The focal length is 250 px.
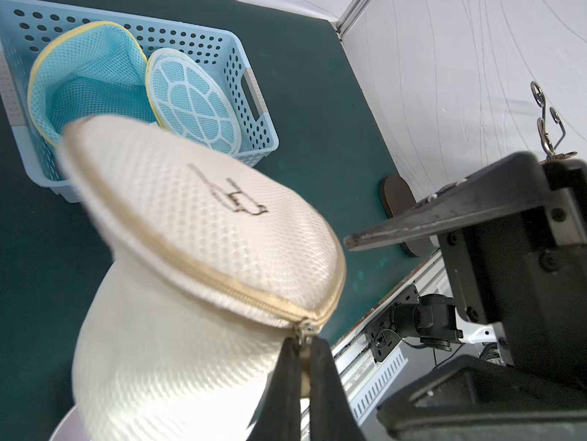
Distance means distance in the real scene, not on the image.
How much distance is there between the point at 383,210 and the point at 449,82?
0.34 meters

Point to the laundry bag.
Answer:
(186, 228)

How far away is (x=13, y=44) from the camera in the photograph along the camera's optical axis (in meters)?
0.31

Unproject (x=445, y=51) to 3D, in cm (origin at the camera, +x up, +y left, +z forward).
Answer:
(39.3, -37.8, 58.3)

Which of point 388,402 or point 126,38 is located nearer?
point 388,402

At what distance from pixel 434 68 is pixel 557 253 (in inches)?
27.49

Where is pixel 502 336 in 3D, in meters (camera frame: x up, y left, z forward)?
(-0.056, -0.107, 0.123)

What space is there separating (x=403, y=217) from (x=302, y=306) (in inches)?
2.38

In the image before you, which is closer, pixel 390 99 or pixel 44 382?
pixel 44 382

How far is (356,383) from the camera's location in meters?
0.47

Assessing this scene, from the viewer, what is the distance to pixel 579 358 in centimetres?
9.4

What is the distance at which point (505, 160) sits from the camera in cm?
9.2

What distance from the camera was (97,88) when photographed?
0.35m

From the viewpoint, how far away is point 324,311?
110 mm

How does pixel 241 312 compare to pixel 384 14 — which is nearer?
pixel 241 312

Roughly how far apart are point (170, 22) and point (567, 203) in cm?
47.9

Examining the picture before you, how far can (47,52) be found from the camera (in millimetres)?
259

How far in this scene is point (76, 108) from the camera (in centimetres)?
33.2
